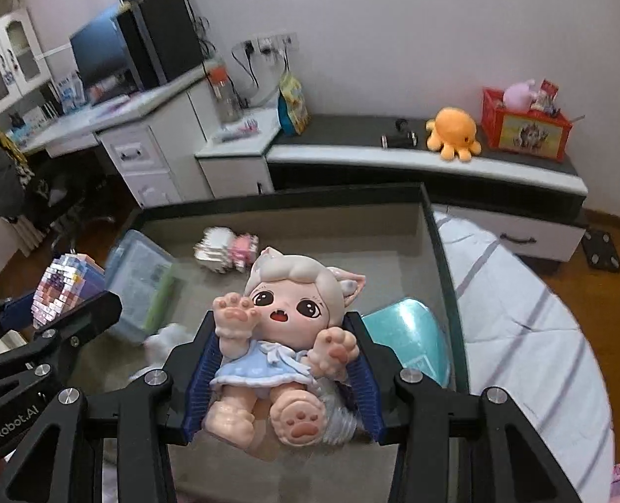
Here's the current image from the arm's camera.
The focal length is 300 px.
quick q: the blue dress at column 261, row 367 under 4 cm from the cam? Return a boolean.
false
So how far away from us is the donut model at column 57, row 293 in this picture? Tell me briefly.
I'd estimate 11.8 cm.
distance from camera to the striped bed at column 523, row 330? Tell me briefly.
It's about 19.0 cm away.
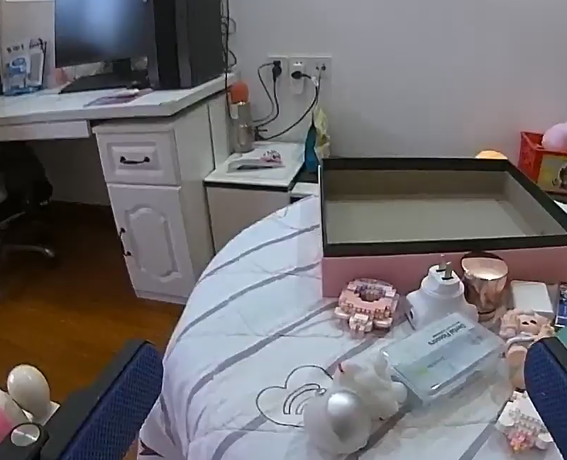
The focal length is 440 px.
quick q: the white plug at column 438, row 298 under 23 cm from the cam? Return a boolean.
false
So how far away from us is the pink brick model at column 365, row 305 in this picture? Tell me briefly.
I'd estimate 37.3 cm.
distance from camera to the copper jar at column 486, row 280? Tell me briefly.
It's about 35.5 cm away.
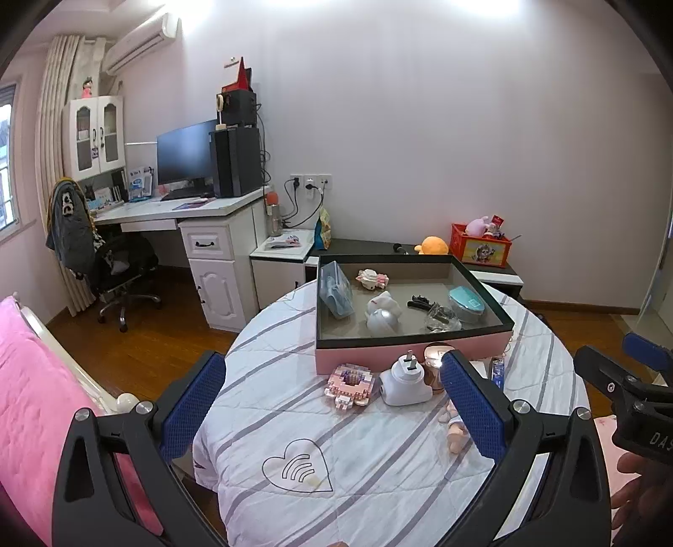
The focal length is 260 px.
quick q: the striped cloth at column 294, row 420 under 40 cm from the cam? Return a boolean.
true
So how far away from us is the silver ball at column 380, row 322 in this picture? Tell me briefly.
I'd estimate 34.3 cm.
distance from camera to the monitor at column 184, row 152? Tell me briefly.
It's about 133.1 cm away.
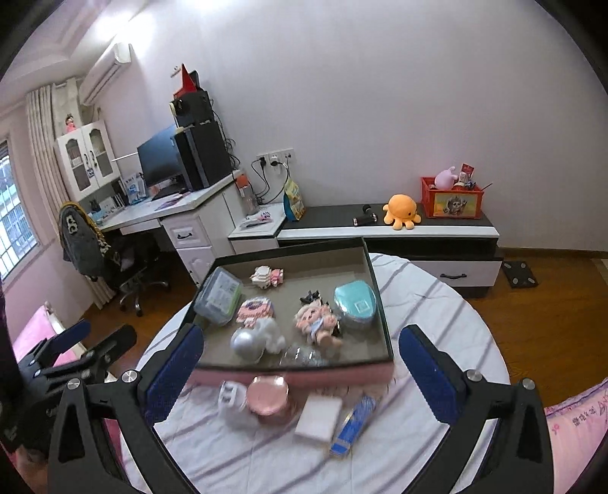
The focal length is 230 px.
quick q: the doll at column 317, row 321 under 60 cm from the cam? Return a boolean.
true
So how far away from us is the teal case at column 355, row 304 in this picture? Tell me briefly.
I'd estimate 29.8 cm.
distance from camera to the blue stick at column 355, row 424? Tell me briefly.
It's about 19.3 cm away.
